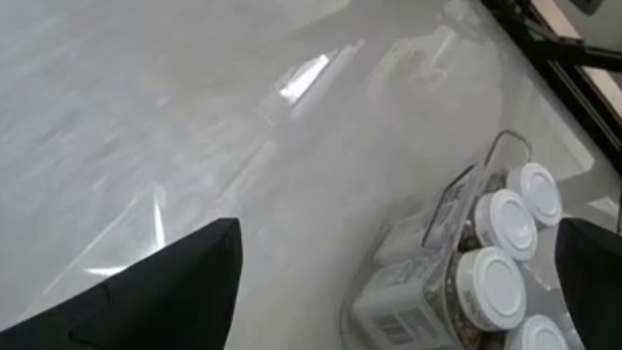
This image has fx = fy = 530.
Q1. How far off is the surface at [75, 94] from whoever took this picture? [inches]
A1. 12.0

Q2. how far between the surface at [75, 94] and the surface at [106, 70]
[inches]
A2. 1.0

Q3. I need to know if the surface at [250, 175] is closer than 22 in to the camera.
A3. Yes

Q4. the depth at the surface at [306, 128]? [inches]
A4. 15.4

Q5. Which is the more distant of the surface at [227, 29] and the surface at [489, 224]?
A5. surface at [227, 29]

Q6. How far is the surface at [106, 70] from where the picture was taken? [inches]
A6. 12.5

